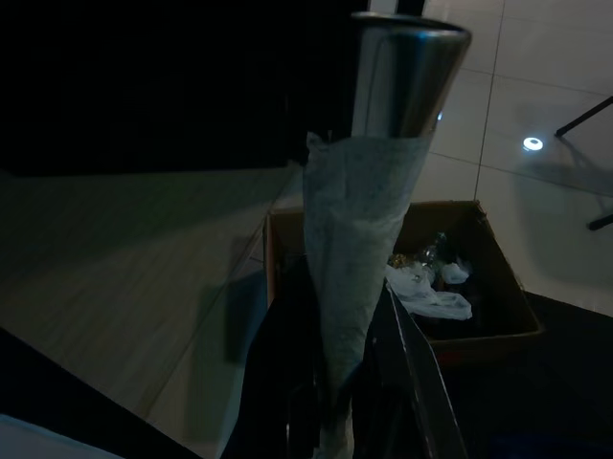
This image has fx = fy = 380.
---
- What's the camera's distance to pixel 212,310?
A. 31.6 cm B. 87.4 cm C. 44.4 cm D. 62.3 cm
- B
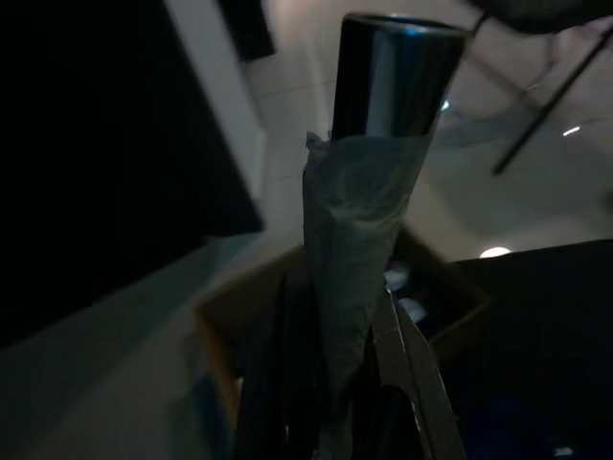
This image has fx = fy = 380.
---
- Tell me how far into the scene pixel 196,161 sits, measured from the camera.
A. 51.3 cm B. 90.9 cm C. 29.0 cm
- B
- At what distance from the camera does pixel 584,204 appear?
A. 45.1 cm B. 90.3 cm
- B
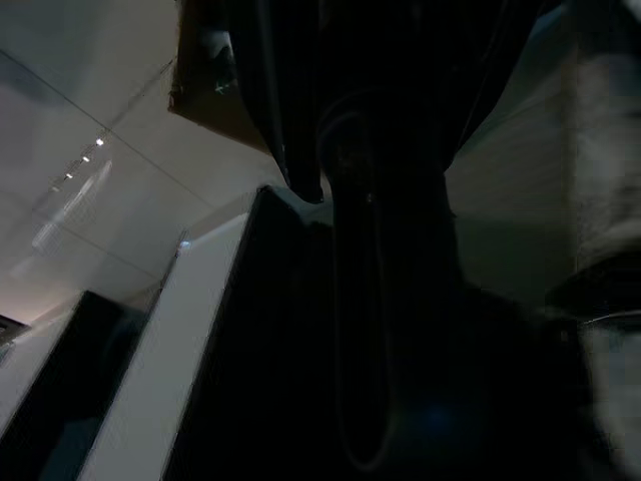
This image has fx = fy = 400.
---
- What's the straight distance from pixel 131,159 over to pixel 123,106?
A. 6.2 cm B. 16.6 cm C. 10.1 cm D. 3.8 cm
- B
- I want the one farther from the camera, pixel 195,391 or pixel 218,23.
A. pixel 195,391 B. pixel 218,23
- A
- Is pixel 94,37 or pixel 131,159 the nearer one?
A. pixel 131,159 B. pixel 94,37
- B
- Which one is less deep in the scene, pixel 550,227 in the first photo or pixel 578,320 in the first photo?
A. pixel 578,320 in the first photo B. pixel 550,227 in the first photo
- A
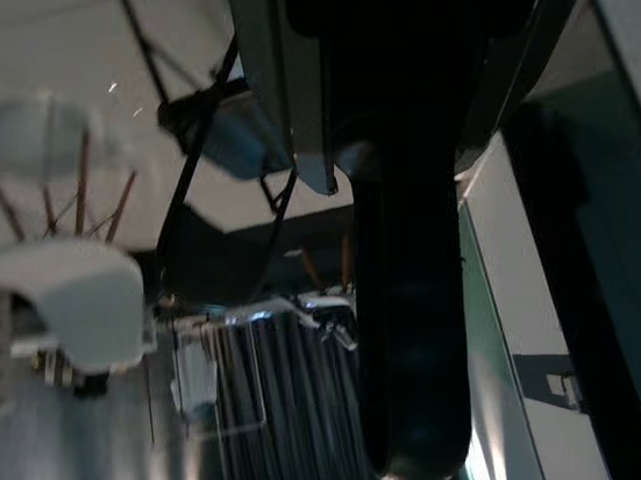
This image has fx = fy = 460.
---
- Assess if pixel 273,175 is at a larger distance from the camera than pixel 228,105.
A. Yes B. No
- A
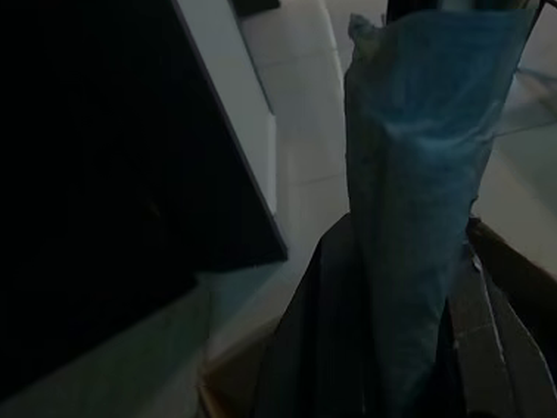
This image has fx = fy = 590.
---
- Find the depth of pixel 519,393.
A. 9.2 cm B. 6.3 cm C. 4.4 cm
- B
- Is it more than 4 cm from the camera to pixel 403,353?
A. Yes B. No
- A
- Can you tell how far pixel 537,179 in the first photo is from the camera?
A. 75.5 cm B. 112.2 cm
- B
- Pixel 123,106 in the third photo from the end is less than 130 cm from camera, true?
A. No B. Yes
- B
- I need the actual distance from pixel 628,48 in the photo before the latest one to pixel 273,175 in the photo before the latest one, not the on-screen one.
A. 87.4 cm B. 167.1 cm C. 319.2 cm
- A
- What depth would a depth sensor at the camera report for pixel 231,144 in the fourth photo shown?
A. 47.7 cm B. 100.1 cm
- B
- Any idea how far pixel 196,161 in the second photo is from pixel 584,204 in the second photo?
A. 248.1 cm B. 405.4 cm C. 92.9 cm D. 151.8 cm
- C
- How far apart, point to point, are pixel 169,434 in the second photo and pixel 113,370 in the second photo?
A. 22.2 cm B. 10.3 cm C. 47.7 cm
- A
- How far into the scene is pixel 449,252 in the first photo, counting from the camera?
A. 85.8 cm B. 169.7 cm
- A
